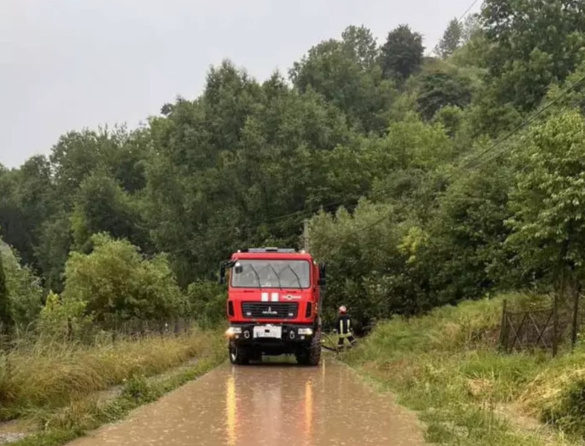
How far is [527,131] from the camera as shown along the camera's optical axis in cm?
2309

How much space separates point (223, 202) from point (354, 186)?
8902 mm

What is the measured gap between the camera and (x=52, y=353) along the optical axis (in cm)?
1116

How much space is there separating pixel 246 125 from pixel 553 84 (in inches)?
742

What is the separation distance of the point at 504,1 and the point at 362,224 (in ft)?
85.9

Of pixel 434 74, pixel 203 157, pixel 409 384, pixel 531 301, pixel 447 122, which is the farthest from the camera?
pixel 434 74

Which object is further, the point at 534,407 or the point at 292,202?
the point at 292,202

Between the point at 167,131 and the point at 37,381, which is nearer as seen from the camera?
the point at 37,381

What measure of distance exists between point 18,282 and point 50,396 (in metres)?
19.7

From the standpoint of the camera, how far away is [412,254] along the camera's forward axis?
985 inches

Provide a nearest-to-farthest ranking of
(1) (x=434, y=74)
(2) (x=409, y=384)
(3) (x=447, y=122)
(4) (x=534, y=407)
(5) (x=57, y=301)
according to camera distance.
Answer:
(4) (x=534, y=407) → (2) (x=409, y=384) → (5) (x=57, y=301) → (3) (x=447, y=122) → (1) (x=434, y=74)

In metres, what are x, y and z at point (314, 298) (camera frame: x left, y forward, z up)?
(-0.57, 18.03, -1.99)

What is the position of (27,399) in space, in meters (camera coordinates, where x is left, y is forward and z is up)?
(3.76, 9.68, -2.51)

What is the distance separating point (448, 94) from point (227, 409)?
65781mm

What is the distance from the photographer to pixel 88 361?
1173cm

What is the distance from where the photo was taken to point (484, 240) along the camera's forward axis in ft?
70.9

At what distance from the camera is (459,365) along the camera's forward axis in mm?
12376

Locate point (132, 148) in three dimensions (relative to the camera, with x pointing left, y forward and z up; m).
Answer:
(17.06, 72.59, 7.95)

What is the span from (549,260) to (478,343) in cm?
246

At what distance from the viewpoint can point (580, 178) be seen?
14026 mm

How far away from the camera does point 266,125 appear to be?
45.5 meters

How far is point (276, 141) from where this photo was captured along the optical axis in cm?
4509

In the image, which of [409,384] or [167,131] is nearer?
[409,384]
